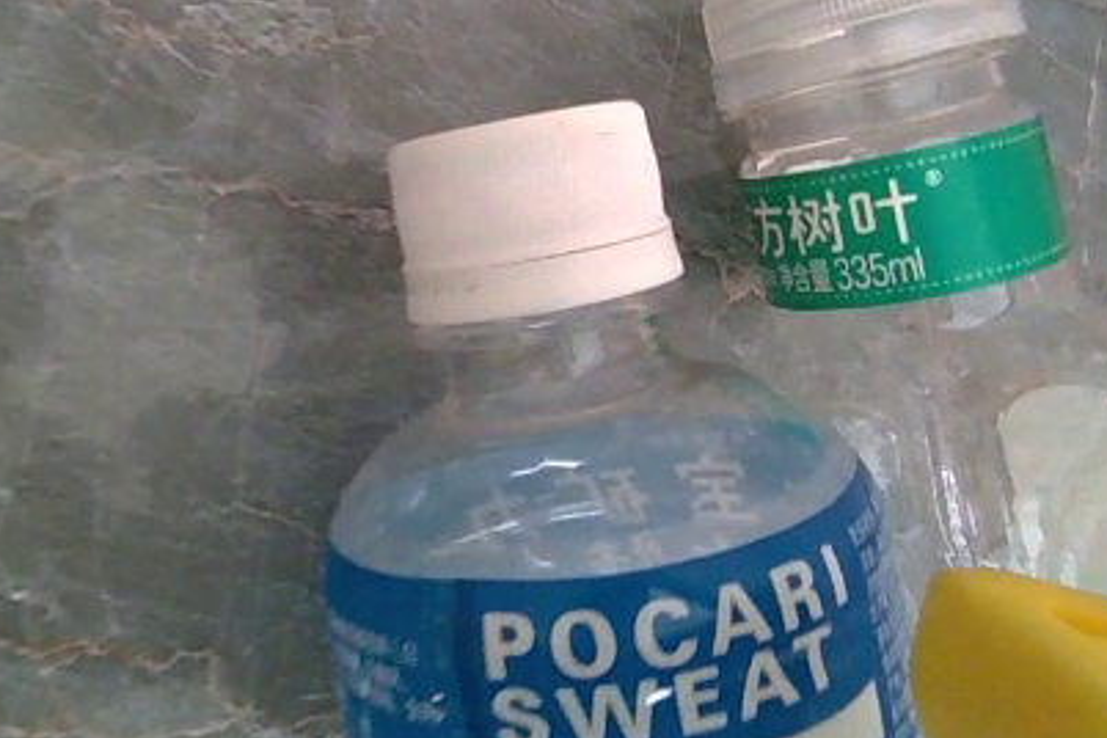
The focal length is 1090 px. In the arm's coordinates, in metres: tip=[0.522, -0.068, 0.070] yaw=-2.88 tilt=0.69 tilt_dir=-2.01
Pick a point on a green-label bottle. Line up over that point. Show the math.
Green-label bottle: at (899, 194)
Going straight down, the gripper lands at: (393, 590)
Gap right in the picture ~ 0.068 m
Gap up in the picture ~ 0.039 m
Picture right, in the arm's axes = (cos(yaw), sin(yaw)) = (cos(-2.88), sin(-2.88)) = (-0.966, -0.259)
Picture up, in the arm's axes = (-sin(yaw), cos(yaw)) = (0.259, -0.966)
Move = gap right * picture right + gap up * picture up = 0.068 * (-0.966, -0.259) + 0.039 * (0.259, -0.966) = (-0.056, -0.055) m
Goal = tip + move = (0.522, -0.068) + (-0.056, -0.055) = (0.466, -0.123) m
Length of the move = sqrt((-0.056)**2 + (-0.055)**2) = 0.078 m
Lined up to begin with (within 0.02 m)? 0.078 >= 0.02, so no
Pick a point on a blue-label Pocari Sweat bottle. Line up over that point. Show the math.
Blue-label Pocari Sweat bottle: at (631, 615)
Going straight down, the gripper lands at: (393, 590)
Gap right in the picture ~ 0.016 m
Gap up in the picture ~ 0.000 m
Picture right, in the arm's axes = (cos(yaw), sin(yaw)) = (cos(-2.88), sin(-2.88)) = (-0.966, -0.259)
Picture up, in the arm's axes = (-sin(yaw), cos(yaw)) = (0.259, -0.966)
Move = gap right * picture right + gap up * picture up = 0.016 * (-0.966, -0.259) + 0.000 * (0.259, -0.966) = (-0.015, -0.004) m
Goal = tip + move = (0.522, -0.068) + (-0.015, -0.004) = (0.507, -0.072) m
Length of the move = sqrt((-0.015)**2 + (-0.004)**2) = 0.016 m
Lined up to begin with (within 0.02 m)? 0.016 < 0.02, so yes
